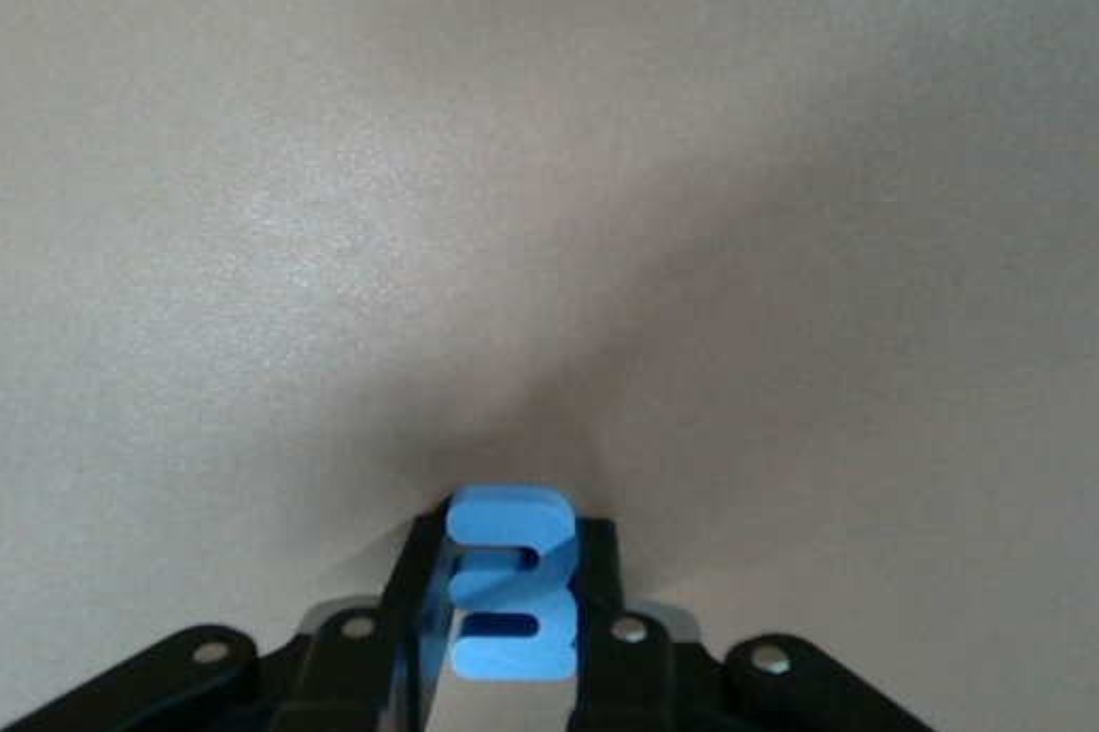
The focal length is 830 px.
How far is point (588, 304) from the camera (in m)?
0.148
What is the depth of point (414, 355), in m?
0.150
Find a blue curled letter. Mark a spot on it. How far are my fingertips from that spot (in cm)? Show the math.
Where the fingertips would meet: pixel (513, 589), depth ≈ 16.4 cm
Blue curled letter: pixel (518, 631), depth ≈ 15.2 cm
Ahead = object depth - fingertip depth = 15.2 - 16.4 = -1.2 cm
Right of the fingertips ≈ 0.2 cm
Down from the fingertips ≈ 0.3 cm
Distance = √(ahead² + right² + down²) = √((-1.2)² + 0.2² + 0.3²) = 1.3 cm
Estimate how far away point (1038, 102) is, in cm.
14.1
